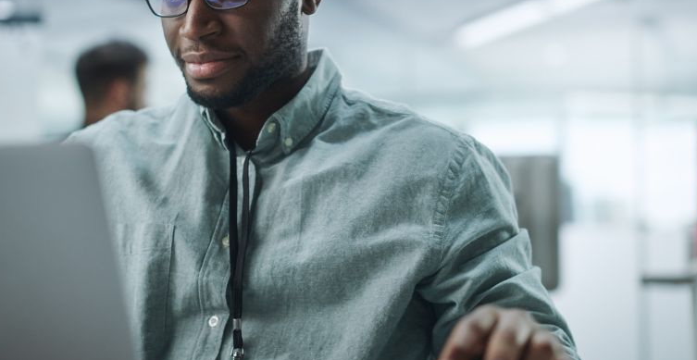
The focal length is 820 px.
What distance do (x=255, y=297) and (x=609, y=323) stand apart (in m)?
2.98

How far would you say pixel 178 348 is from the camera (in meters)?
1.22

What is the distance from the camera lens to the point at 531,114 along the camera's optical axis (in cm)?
369

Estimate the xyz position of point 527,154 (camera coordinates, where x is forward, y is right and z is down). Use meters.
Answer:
(2.37, 0.52, -0.07)

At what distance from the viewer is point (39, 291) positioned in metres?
0.51

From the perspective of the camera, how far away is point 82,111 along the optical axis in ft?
11.3

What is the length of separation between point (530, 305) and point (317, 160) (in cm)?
39

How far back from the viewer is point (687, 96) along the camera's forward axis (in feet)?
11.7

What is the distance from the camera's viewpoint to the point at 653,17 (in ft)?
11.8

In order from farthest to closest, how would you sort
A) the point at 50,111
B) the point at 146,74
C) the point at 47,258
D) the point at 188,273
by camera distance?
the point at 50,111 → the point at 146,74 → the point at 188,273 → the point at 47,258

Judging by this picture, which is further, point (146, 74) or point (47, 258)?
point (146, 74)

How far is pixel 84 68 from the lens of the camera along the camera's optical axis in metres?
3.20

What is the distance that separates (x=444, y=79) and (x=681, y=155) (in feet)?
3.56

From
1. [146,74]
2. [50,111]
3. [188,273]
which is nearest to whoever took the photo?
[188,273]

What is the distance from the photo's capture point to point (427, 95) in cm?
370

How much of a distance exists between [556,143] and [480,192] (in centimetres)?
251

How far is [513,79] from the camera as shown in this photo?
3.74 meters

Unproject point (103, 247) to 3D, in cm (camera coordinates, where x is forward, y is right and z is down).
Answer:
(51, -15, 4)

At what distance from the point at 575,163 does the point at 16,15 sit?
262 centimetres

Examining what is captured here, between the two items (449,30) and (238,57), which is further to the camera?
(449,30)

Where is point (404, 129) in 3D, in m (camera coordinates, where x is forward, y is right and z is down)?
(1.31, 0.09, -0.08)

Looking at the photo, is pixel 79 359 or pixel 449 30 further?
pixel 449 30

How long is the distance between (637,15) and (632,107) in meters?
0.41
